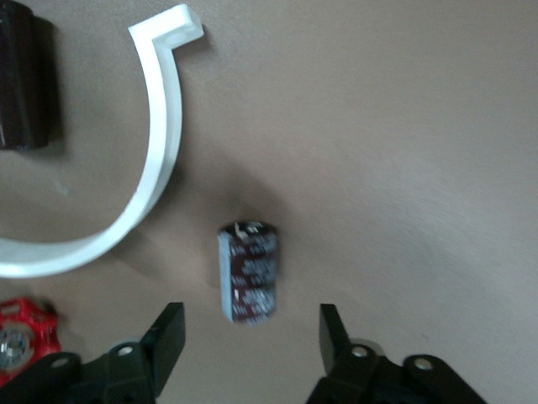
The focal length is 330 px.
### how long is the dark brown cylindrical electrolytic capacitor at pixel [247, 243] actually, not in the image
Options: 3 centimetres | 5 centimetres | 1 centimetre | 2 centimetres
5 centimetres

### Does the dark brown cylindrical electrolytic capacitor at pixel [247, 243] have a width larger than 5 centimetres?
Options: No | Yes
No

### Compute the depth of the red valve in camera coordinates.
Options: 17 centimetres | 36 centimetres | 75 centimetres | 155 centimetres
17 centimetres

